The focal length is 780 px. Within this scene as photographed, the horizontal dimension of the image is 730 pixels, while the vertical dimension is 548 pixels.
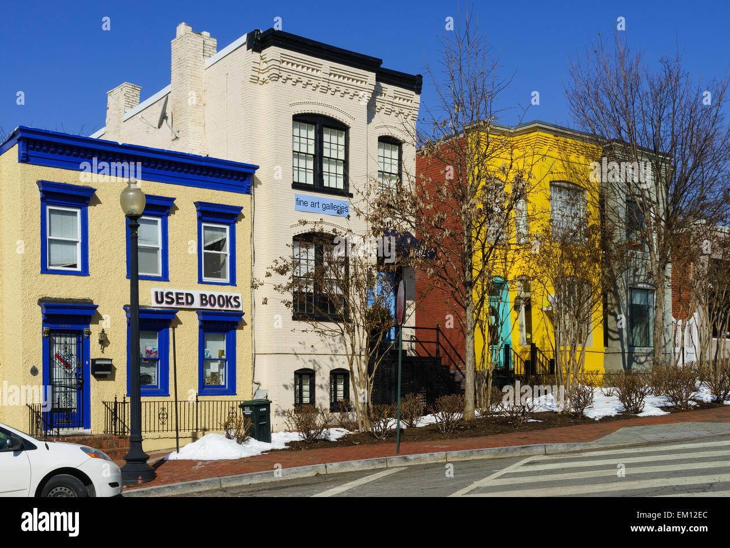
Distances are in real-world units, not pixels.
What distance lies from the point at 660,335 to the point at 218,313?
14.9m

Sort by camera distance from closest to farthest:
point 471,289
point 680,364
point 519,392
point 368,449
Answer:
point 368,449, point 471,289, point 519,392, point 680,364

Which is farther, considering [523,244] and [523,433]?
[523,244]

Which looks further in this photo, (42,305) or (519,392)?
(519,392)

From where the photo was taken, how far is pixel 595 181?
89.6ft

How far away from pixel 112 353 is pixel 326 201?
739 cm

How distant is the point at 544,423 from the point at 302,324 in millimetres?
7036

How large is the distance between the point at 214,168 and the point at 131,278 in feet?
25.8

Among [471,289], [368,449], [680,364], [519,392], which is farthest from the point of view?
[680,364]

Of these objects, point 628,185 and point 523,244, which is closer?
point 523,244

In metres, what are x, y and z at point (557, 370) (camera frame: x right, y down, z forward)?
(5.92, 2.96, 23.91)

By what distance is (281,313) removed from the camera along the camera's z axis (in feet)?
69.7

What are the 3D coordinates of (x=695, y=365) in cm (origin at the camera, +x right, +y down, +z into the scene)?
(1210, 335, 2846)

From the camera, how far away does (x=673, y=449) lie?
14.0 m

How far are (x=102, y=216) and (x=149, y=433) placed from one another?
5340 mm

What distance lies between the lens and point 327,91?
22749 mm

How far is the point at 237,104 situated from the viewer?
22185 millimetres

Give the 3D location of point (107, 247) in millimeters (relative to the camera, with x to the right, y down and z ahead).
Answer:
(-6230, -636, 18777)

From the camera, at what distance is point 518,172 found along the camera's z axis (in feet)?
62.9

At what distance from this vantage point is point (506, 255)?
66.6 ft

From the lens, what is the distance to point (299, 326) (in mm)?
21546
